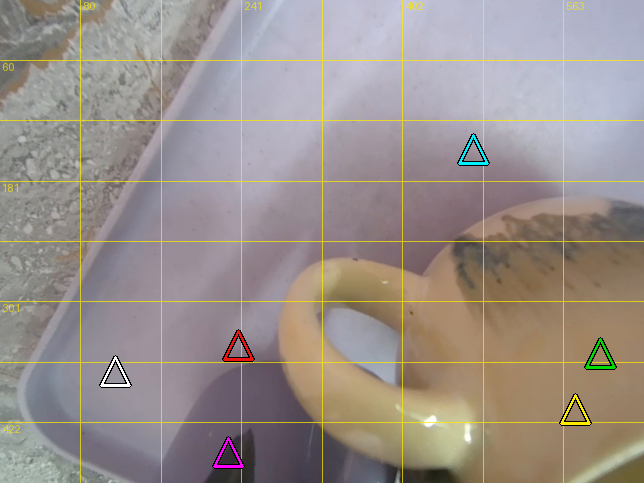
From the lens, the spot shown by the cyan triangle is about 4.9 inches away.
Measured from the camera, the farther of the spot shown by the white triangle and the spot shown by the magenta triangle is the spot shown by the white triangle.
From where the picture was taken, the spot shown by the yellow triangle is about 2.5 inches away.
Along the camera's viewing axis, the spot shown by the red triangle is 6.2 inches out.
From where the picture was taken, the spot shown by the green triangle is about 2.5 inches away.
